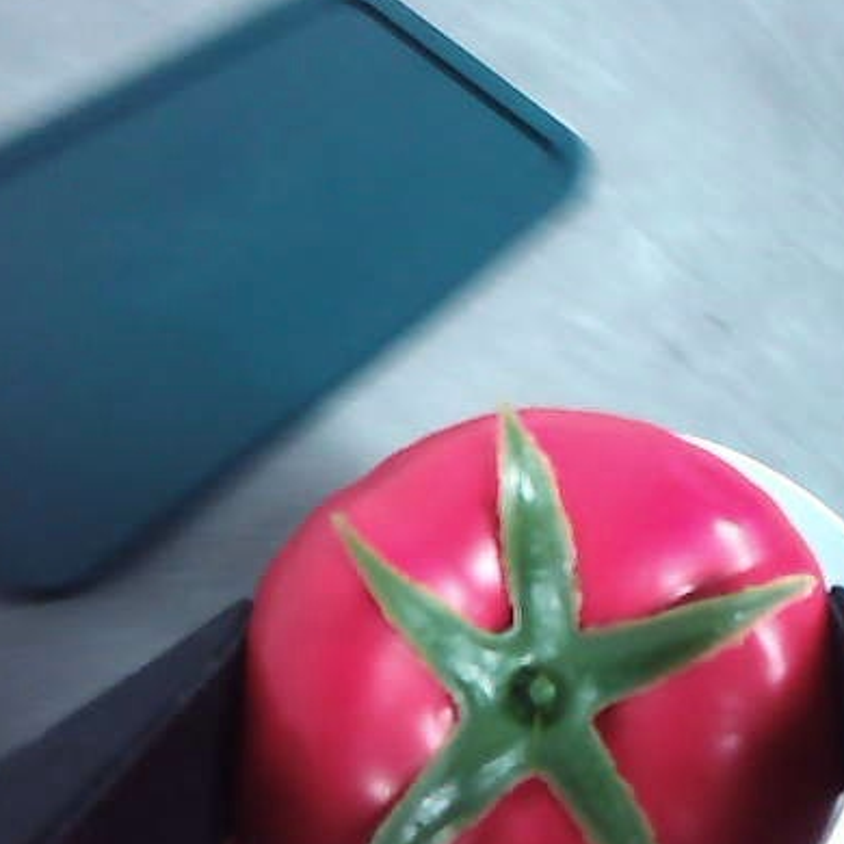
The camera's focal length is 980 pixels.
Seen from the wrist camera, the tomato at <388, 726> is offset from the fingertips by 2 cm to the left.
